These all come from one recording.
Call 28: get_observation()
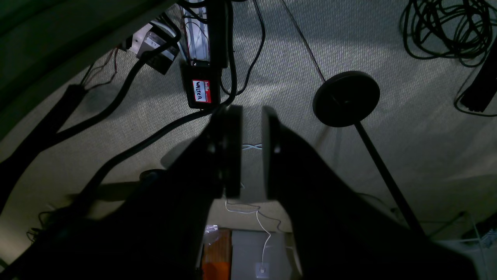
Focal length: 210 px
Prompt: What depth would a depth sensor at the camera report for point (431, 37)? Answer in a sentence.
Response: The photo places point (431, 37) at a depth of 21.0 inches.

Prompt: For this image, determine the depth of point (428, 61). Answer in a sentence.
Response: The estimated depth of point (428, 61) from the camera is 22.6 inches.

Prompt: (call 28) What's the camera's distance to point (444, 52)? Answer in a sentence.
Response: From where the picture was taken, point (444, 52) is about 22.0 inches away.

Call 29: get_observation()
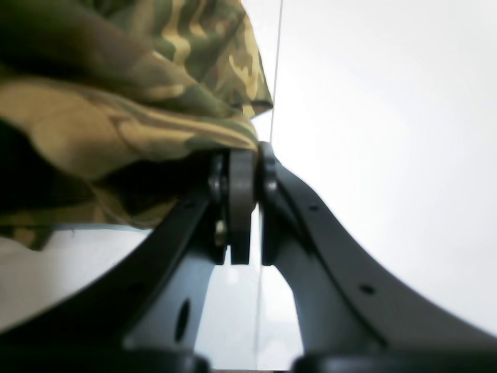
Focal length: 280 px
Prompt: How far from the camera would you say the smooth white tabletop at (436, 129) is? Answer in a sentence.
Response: In camera coordinates, the smooth white tabletop at (436, 129) has a depth of 9.9 inches.

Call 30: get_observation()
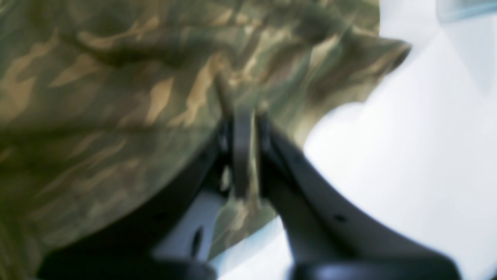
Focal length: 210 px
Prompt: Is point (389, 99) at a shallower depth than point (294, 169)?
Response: no

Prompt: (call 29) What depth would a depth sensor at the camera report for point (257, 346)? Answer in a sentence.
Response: The distance from the camera to point (257, 346) is 9.2 inches.

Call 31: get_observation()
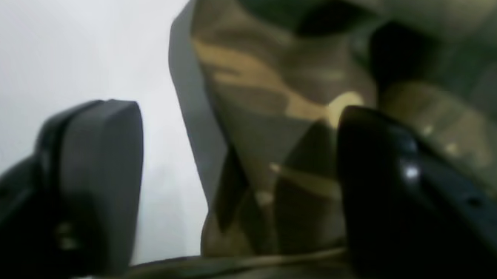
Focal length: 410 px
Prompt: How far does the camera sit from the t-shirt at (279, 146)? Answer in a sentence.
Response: Looking through the camera, the t-shirt at (279, 146) is about 5.1 inches away.

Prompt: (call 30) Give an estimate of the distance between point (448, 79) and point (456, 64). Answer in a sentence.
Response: A straight line from point (448, 79) to point (456, 64) would be 1.1 inches long.

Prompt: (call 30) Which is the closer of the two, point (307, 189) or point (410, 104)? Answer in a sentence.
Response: Checking point (307, 189) against point (410, 104), the one with less depth is point (307, 189).

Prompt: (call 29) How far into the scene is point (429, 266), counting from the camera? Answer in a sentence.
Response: The photo places point (429, 266) at a depth of 10.0 inches.

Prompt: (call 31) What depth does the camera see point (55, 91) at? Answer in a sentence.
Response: The camera depth at point (55, 91) is 5.3 inches.

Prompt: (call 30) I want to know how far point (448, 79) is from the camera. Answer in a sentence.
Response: Point (448, 79) has a depth from the camera of 11.7 inches.

